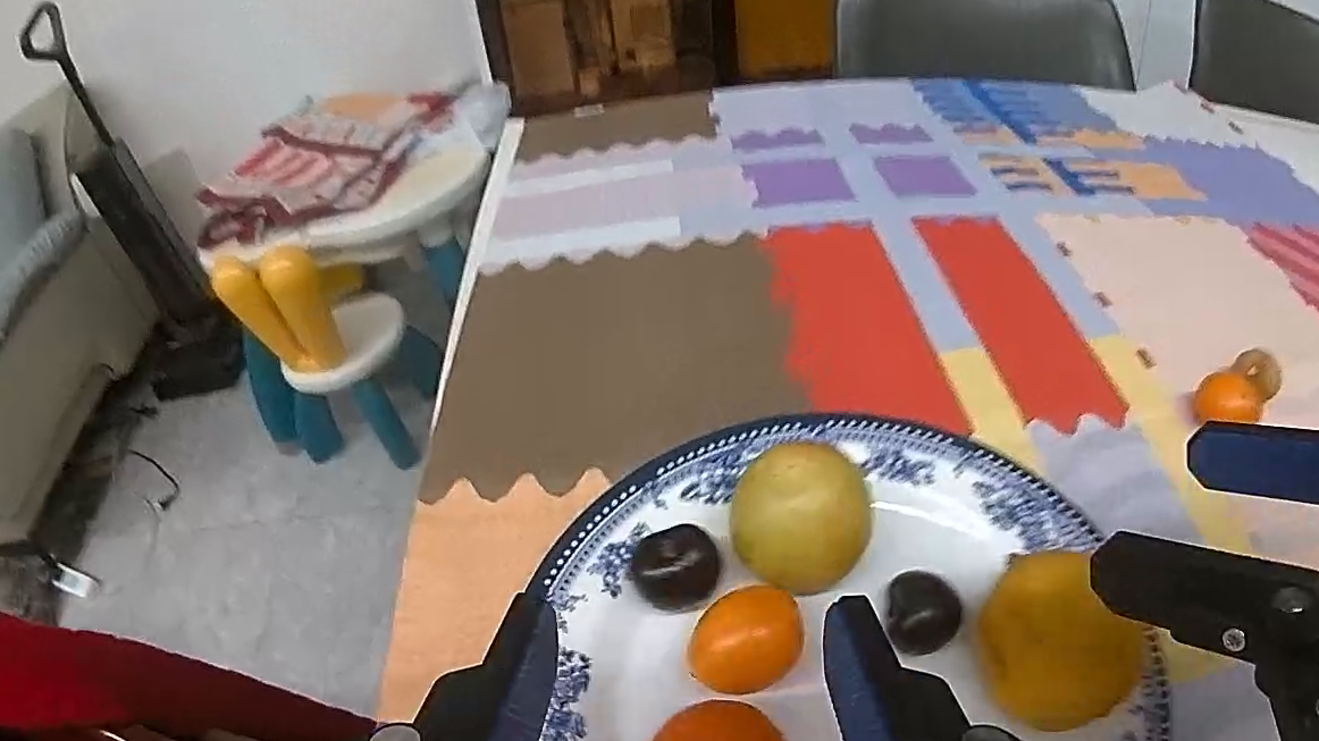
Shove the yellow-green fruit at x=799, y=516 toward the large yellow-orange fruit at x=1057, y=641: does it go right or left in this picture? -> Right.
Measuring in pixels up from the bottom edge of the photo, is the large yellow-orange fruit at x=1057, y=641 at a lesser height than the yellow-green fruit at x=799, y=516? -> Yes.
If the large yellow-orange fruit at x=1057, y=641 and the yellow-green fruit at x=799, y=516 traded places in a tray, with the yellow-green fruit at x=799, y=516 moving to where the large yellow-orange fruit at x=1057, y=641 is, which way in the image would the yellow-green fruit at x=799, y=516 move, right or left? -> Right.
